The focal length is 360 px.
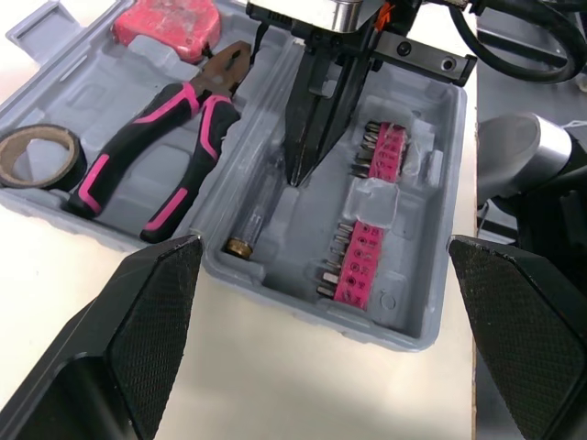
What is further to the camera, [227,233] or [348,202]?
[348,202]

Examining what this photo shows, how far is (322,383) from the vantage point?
0.527 ft

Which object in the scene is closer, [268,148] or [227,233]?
[227,233]

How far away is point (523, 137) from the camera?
344 mm

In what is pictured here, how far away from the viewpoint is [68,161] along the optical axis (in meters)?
0.185

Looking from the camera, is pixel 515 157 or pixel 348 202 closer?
pixel 348 202

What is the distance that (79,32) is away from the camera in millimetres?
220

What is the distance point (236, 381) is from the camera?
156 mm

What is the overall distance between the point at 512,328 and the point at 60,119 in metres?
0.232

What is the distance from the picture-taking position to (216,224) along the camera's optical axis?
0.581 ft

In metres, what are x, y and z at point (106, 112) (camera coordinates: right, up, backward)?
(-0.109, 0.060, -0.207)

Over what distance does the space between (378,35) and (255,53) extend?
114 millimetres

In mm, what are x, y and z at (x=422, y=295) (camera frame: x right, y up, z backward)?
(65, -41, -181)

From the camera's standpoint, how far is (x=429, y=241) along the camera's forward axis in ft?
0.647

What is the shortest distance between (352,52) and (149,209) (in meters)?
0.124

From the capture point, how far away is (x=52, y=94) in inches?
8.07

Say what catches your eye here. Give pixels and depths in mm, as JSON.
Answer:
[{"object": "open tool case", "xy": [424, 276], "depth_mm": 187}]

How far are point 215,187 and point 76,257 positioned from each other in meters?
0.075
